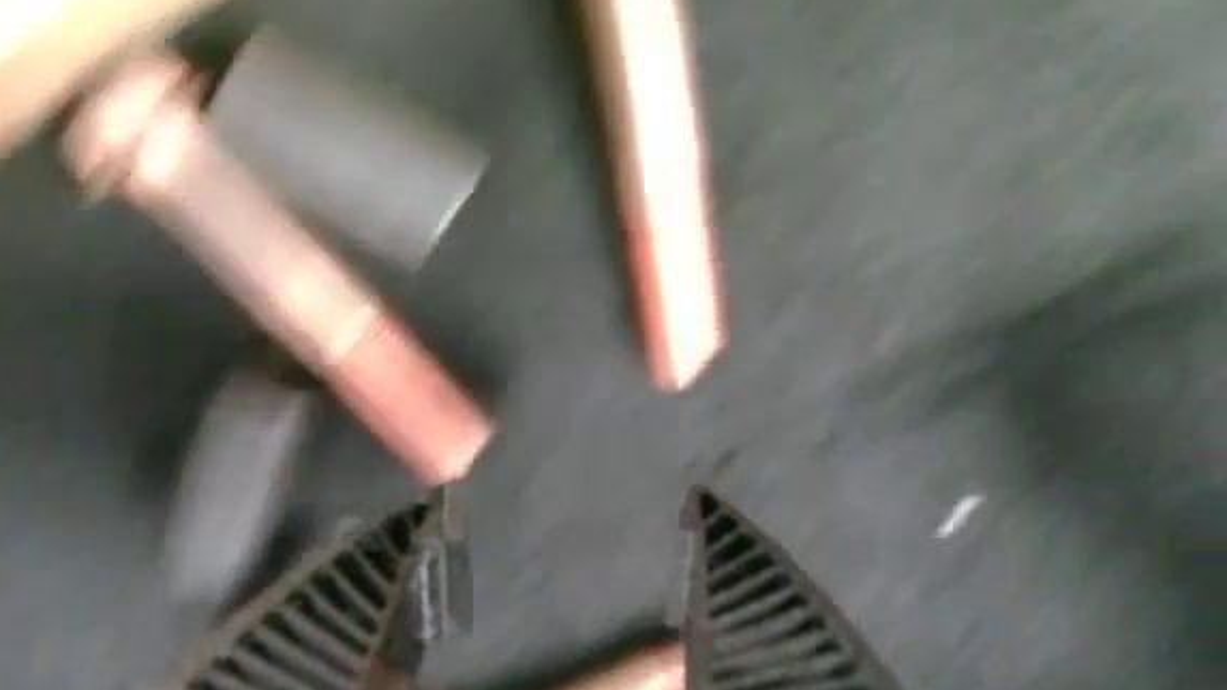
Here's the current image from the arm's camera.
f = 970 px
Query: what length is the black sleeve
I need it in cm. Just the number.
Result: 3.4
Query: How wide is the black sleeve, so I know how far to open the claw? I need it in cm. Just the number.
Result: 1.9
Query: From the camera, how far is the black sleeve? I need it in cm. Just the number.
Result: 12.7
